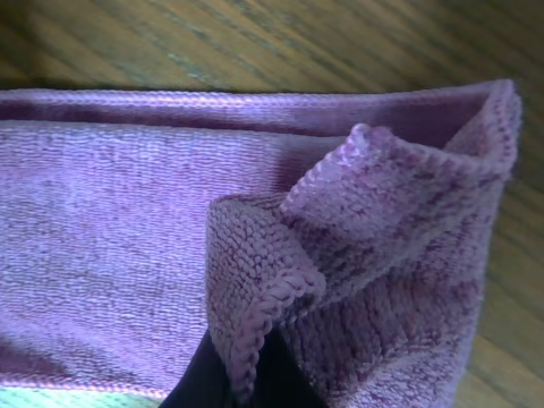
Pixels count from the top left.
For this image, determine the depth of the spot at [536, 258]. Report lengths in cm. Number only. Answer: 14.5
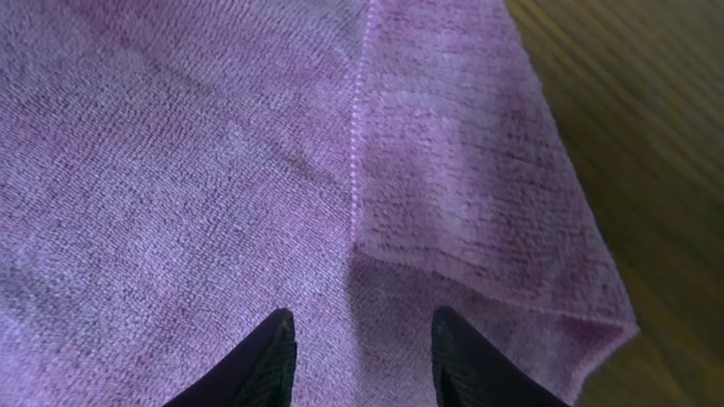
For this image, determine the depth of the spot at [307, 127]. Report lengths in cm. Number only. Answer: 14.2
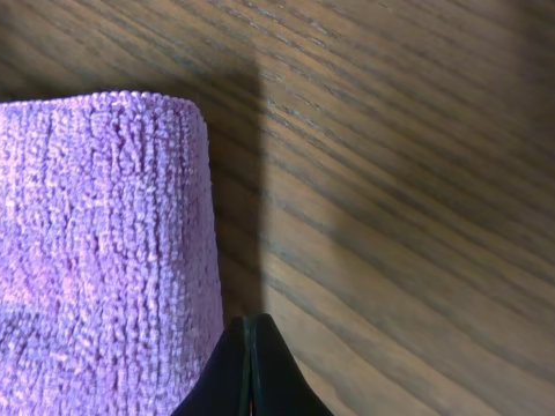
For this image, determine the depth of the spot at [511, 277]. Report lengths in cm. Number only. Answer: 14.5
